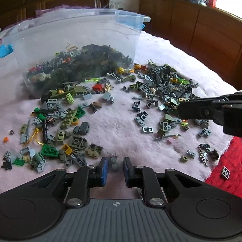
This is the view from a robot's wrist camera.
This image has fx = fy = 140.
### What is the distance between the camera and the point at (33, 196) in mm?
54

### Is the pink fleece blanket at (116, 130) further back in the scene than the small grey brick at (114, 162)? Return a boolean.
true

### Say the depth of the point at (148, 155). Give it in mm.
171

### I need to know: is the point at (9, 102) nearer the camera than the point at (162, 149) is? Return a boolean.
false

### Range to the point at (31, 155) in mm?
149

